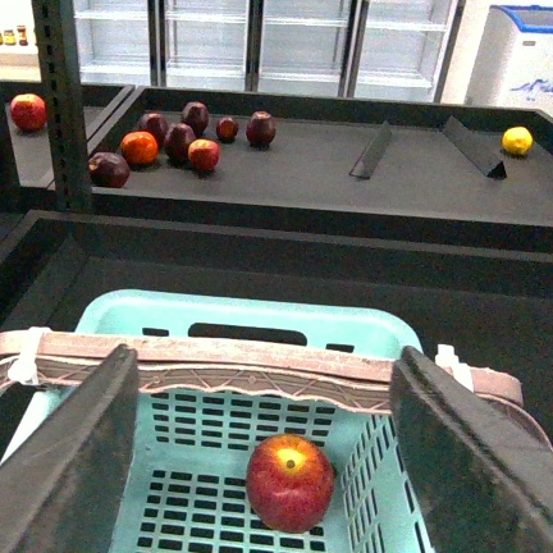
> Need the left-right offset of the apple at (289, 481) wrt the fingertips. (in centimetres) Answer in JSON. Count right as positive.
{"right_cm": 5.6}
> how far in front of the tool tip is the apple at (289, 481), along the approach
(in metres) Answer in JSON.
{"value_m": 0.204}
